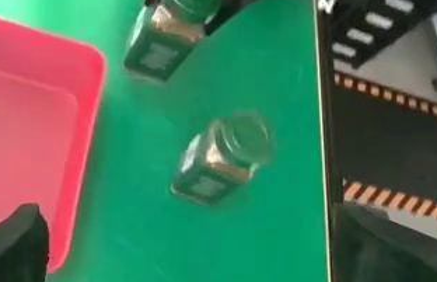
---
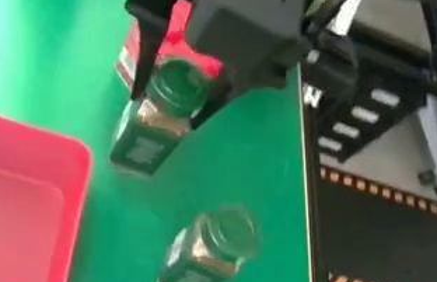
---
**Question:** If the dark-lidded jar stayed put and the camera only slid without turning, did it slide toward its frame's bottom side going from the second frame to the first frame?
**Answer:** yes

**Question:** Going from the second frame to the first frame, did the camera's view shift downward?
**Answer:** yes

